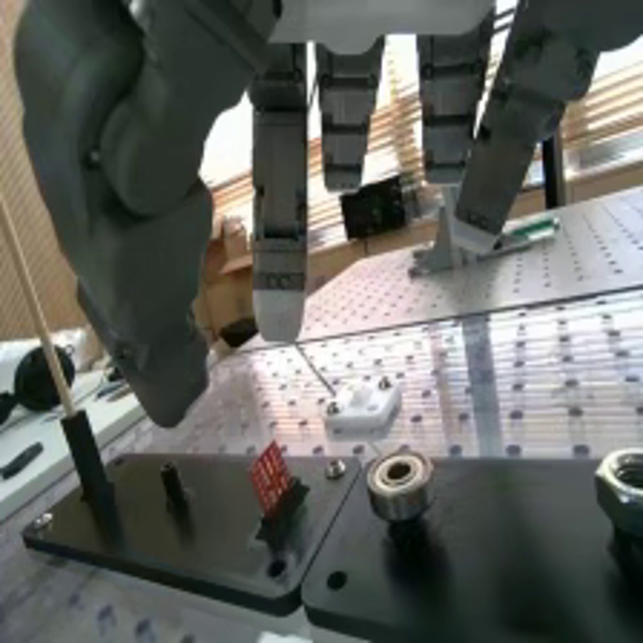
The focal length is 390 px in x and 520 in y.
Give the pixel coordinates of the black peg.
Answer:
[173,483]

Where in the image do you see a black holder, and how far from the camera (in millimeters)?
(285, 515), 167 millimeters

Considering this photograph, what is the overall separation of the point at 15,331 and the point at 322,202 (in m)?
2.048

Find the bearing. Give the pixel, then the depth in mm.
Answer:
[400, 486], 136 mm

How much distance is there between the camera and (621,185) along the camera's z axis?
1.914 m

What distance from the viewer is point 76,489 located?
10.21 inches

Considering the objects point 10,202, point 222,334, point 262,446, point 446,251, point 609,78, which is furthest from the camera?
point 222,334

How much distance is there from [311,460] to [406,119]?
2.542m

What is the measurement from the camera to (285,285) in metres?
0.145

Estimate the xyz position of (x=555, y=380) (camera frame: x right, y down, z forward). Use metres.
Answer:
(0.123, 0.024, 0.209)

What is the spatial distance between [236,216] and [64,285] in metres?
1.484

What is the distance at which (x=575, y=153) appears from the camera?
201.5cm

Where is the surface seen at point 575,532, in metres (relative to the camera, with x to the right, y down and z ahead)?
(0.077, 0.049, 0.120)

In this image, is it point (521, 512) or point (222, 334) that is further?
point (222, 334)

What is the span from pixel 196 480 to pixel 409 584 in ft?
0.456

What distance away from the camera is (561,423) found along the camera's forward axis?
17.7 centimetres

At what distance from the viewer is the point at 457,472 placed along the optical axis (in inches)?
6.31

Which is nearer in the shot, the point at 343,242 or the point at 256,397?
the point at 256,397

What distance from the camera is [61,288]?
8.004 ft

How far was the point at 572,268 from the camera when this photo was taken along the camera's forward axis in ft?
1.162
